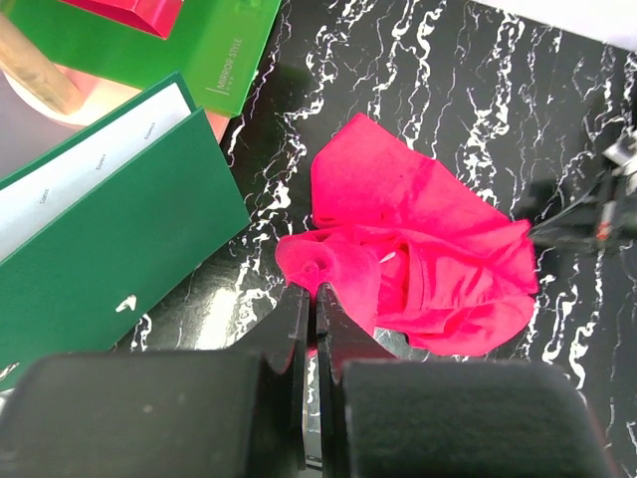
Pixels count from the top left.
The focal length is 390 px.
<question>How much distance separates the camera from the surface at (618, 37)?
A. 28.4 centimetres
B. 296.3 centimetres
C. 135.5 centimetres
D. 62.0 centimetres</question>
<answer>D</answer>
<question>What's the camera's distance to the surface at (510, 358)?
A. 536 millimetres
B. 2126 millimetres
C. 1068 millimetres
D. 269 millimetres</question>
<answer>A</answer>
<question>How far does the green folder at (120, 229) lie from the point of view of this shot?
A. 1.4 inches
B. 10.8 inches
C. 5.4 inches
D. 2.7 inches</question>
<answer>B</answer>
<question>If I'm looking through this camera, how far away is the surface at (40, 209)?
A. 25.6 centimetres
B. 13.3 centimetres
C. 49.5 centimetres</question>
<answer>A</answer>
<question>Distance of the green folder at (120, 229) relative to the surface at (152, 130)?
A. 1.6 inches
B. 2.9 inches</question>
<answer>B</answer>
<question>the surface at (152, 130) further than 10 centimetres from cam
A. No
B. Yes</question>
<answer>B</answer>
